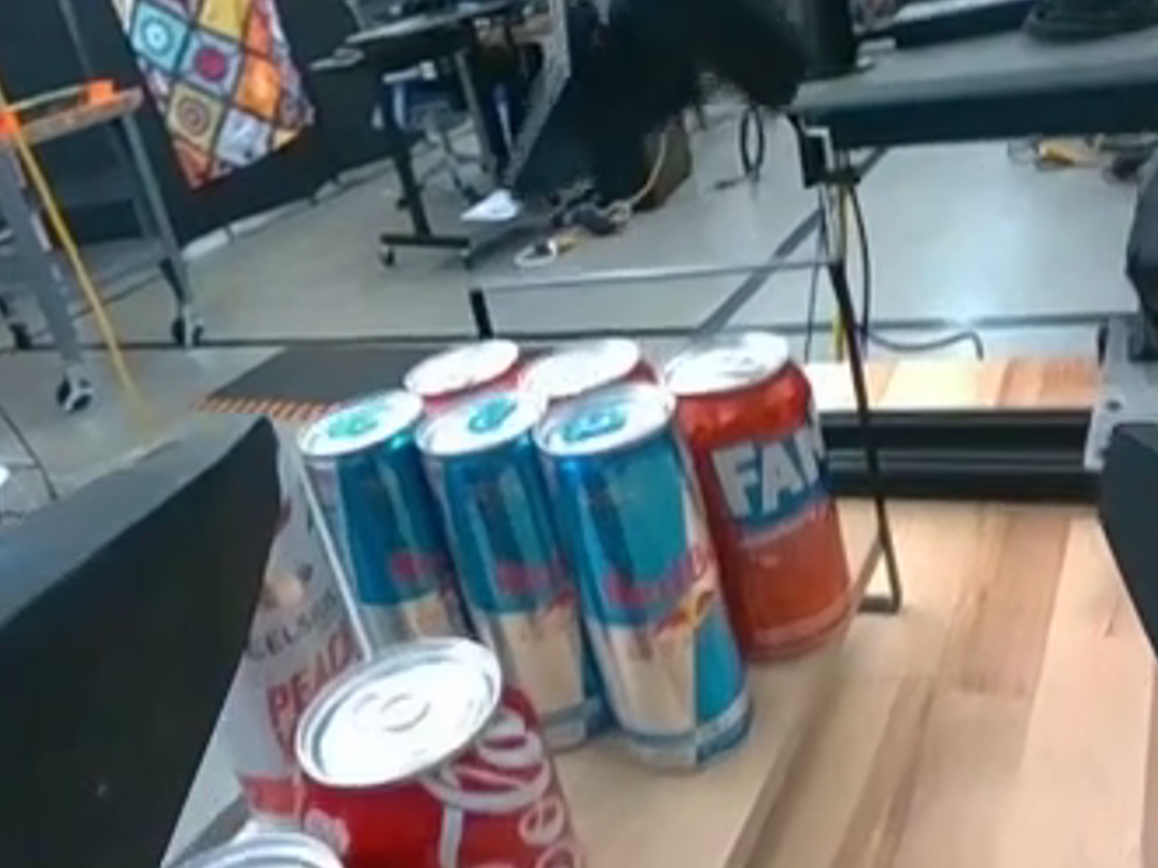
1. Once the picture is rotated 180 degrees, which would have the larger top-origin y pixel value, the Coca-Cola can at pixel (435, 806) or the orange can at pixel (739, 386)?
The orange can
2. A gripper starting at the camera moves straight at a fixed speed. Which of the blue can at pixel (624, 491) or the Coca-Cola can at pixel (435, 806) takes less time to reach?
The Coca-Cola can
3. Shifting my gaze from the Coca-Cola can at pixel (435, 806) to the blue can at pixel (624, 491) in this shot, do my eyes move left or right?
Right
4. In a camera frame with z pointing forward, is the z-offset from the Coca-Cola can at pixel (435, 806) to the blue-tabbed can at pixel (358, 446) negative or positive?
Positive
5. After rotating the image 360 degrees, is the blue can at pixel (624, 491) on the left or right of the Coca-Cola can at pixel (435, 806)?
Right
